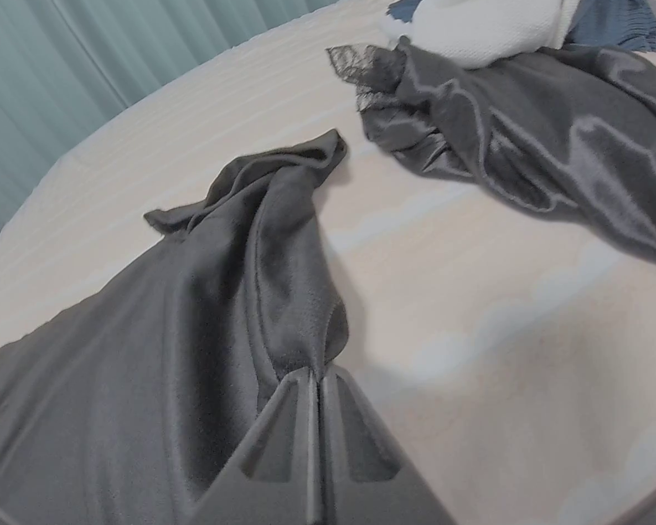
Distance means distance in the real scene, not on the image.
Q: Kindly provide the distance between the spot at (517, 129) and the spot at (172, 306).
A: 18.6 cm.
Q: Say how far the spot at (387, 228) is from the spot at (284, 205).
A: 5.6 cm.
Q: What's the z-distance of the spot at (387, 228) from the camera?
A: 15.0 cm.
Q: Looking at this photo, is the spot at (284, 205) farther from the camera than the spot at (552, 266)? Reply YES or NO.
A: YES.
Q: What's the range from the camera to the spot at (91, 247)?
A: 25.6 cm.
Q: Please tell me the depth of the spot at (433, 188) as seen from the camera.
A: 15.5 cm.
Q: 7.7 cm: is the spot at (517, 129) farther than that from the camera? Reply YES or NO.
A: YES.
